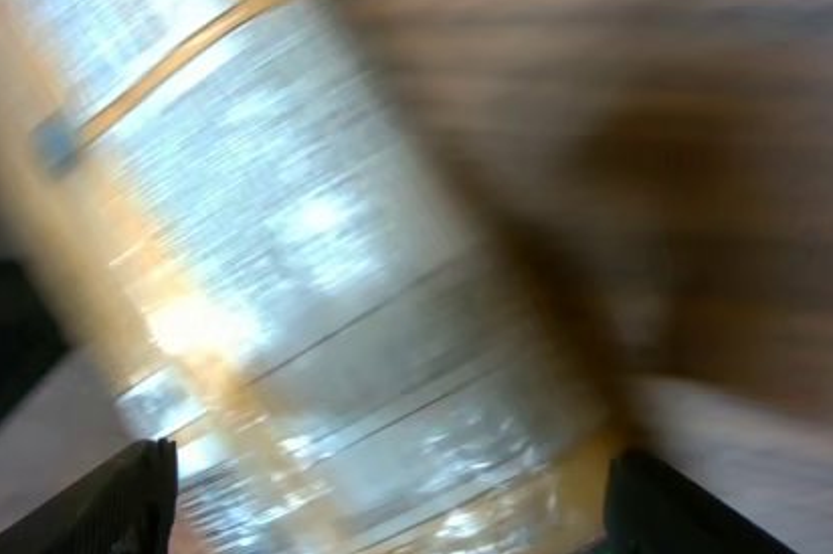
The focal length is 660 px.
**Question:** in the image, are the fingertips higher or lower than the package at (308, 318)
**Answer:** lower

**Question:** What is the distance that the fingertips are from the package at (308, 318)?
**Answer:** 3cm

